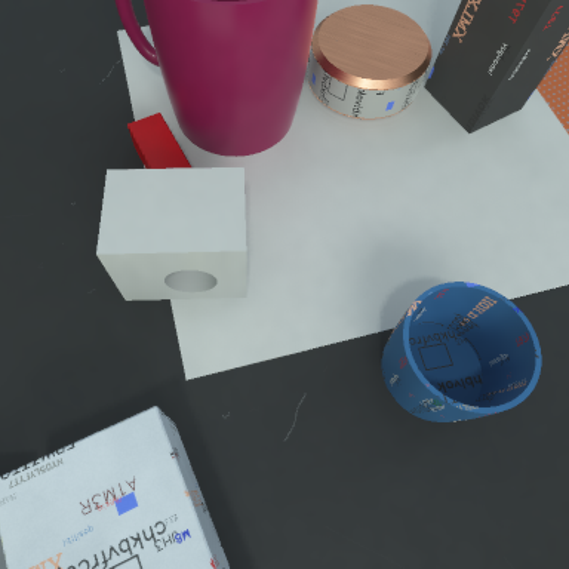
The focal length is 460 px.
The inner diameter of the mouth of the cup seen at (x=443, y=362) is 0.06 meters.
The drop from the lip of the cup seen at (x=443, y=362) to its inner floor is 0.05 meters.
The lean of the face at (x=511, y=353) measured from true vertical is 3 deg.
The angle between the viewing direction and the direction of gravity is 25 deg.
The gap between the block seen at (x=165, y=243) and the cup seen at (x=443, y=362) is 0.08 meters.
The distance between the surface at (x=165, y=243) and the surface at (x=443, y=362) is 0.17 meters.
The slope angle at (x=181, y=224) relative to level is 0 deg.
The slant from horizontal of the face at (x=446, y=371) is 0 deg.
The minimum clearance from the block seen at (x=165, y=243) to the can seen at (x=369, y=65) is 0.12 meters.
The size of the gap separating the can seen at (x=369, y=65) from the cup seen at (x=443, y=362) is 0.15 meters.
